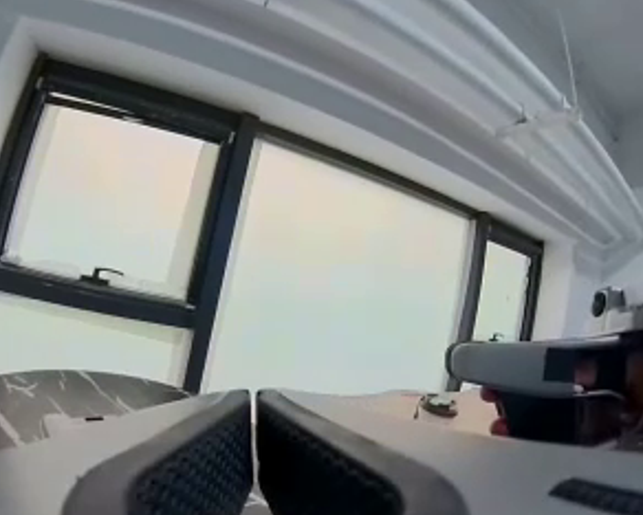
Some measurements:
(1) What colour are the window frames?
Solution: The window frames are black or very dark grey.
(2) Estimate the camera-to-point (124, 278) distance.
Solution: 3.9 ft or so.
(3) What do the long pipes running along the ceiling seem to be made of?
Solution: They seem to be made of metal, painted white.
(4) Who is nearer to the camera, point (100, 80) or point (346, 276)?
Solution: Point (100, 80) is closer to the camera.
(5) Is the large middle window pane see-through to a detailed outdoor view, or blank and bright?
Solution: It is blank and bright, with no outdoor detail visible.
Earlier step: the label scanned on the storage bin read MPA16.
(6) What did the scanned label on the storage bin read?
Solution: MPA16
